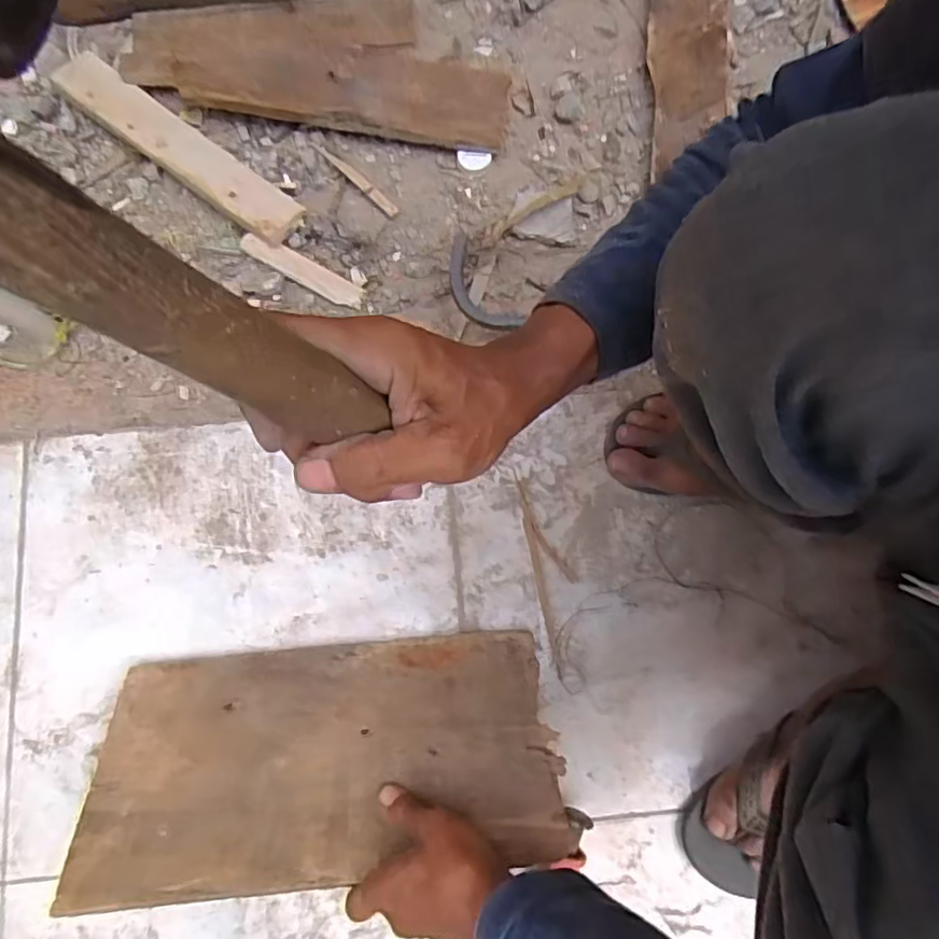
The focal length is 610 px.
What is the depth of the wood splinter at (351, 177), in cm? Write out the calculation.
Endpoints: (317, 144), (395, 217)
True size: about 12.5 cm
Size in pixels = sqrt((395 - 317)^2 + (217 - 144)^2) = 107 px
Distance from the camera = focal length * true size / size in pixels = 610 * 12.5 / 107 = 71.3 cm
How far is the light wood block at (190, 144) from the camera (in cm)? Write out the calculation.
Endpoints: (62, 64), (291, 231)
True size: about 32.6 cm
Size in pixels = sqrt((291 - 62)^2 + (231 - 64)^2) = 283 px
Distance from the camera = focal length * true size / size in pixels = 610 * 32.6 / 283 = 70.3 cm
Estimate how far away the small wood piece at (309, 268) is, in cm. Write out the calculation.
Endpoints: (242, 237), (361, 303)
True size: about 15.3 cm
Size in pixels = sqrt((361 - 242)^2 + (303 - 237)^2) = 136 px
Distance from the camera = focal length * true size / size in pixels = 610 * 15.3 / 136 = 68.6 cm
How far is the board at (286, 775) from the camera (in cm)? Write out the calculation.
Endpoints: (59, 875), (585, 818)
True size: about 41.3 cm
Size in pixels = sqrt((585 - 59)^2 + (875 - 818)^2) = 529 px
Distance from the camera = focal length * true size / size in pixels = 610 * 41.3 / 529 = 47.6 cm
